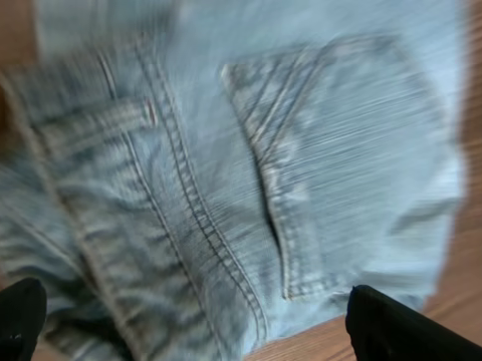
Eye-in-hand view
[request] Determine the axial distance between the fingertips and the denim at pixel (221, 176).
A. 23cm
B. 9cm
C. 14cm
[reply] B.
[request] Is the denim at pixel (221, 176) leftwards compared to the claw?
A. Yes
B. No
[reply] B.
